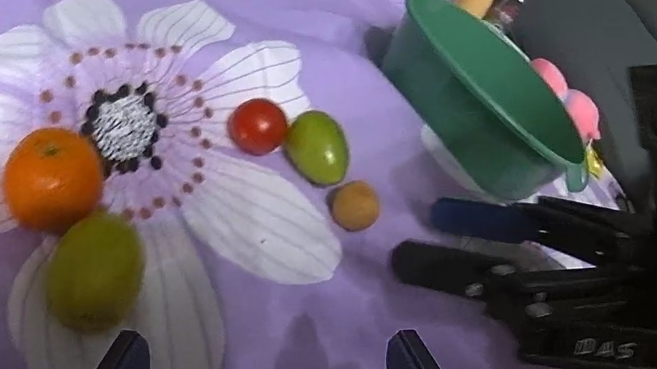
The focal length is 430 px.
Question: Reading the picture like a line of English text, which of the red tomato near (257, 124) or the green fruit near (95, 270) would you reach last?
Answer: The red tomato

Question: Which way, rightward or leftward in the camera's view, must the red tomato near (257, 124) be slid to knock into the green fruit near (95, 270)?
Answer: Leftward

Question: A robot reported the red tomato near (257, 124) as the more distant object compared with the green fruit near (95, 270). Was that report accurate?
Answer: Yes

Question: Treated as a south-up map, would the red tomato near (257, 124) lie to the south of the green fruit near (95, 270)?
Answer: Yes

